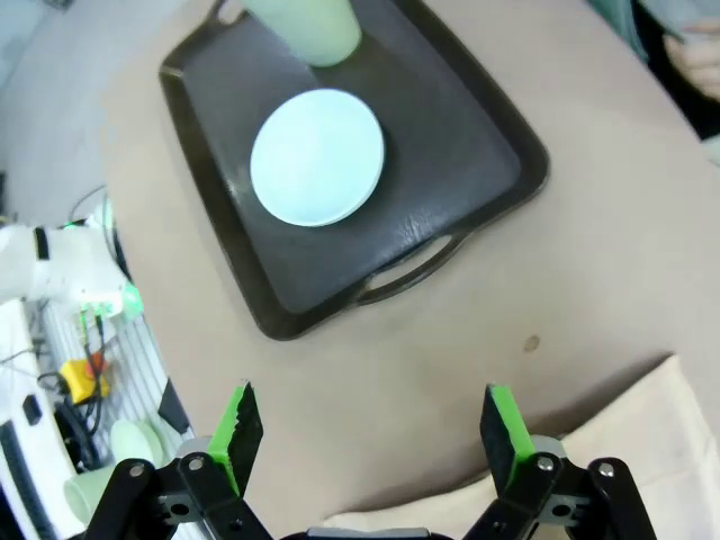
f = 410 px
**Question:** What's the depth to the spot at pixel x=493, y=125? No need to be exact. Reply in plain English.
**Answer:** Roughly 320 millimetres from the viewpoint.

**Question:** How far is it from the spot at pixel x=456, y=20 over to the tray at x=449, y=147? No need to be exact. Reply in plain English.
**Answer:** Close to 139 millimetres.

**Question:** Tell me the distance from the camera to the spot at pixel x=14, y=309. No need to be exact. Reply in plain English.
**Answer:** Roughly 707 millimetres from the viewpoint.

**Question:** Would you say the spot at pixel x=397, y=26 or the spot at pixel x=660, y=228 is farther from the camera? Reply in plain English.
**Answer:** The spot at pixel x=397, y=26 is the more distant one.

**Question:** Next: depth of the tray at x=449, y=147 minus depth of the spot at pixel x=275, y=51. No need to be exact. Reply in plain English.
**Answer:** About -60 millimetres.

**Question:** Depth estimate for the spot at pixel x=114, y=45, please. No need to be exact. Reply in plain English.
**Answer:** Somewhere near 1776 millimetres.

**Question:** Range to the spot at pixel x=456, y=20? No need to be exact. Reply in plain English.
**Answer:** I'd estimate 334 millimetres.

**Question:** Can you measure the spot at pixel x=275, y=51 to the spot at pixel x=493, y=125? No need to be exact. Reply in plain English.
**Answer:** approx 248 millimetres

